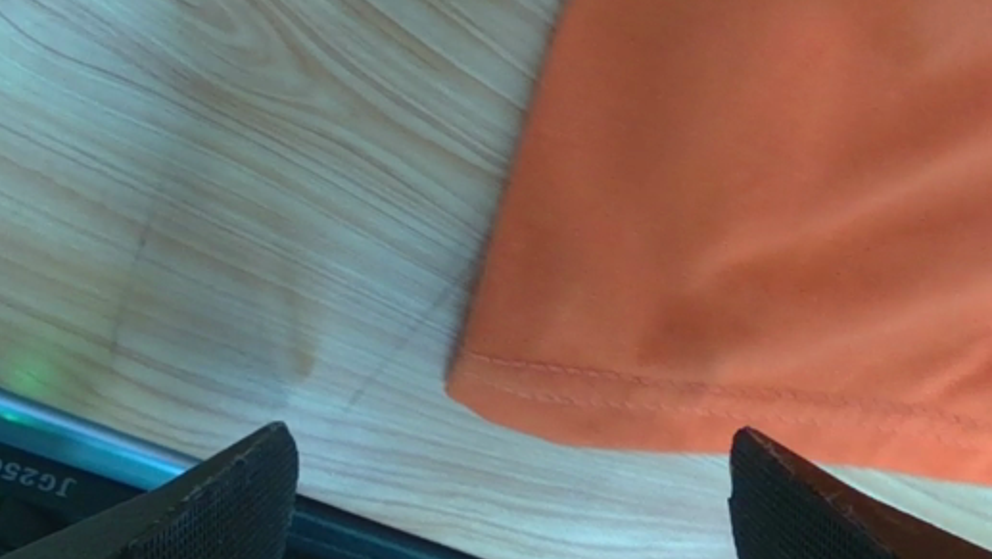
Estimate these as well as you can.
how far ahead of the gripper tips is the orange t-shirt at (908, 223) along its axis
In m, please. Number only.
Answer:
0.030
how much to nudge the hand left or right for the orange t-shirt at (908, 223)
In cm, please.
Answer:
right: 7.1
